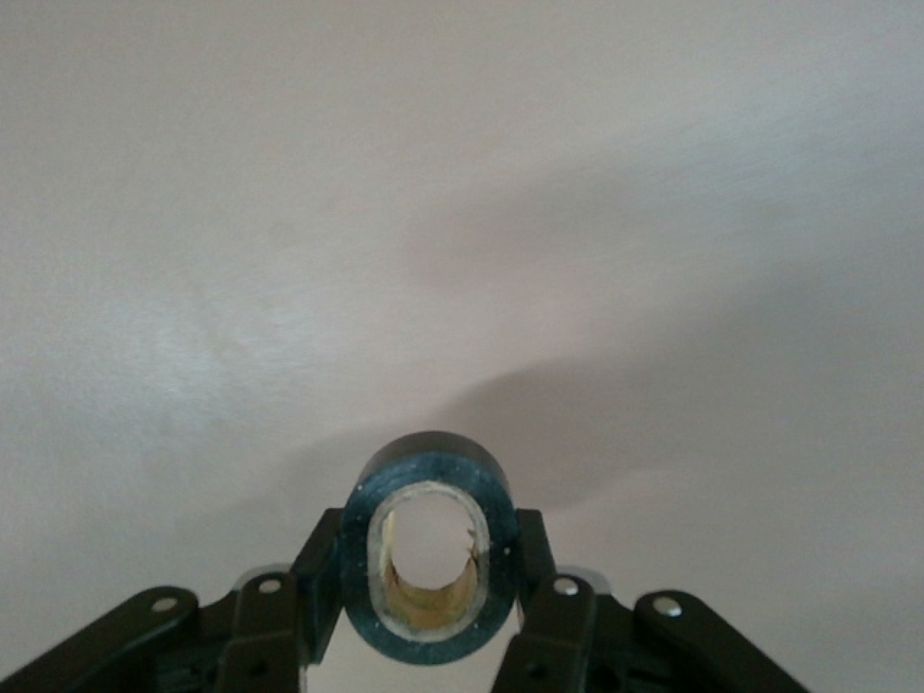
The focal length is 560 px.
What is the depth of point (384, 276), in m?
0.202
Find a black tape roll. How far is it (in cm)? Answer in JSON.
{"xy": [456, 620], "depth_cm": 13.9}
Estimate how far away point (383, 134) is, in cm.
19.5
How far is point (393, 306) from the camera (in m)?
0.203
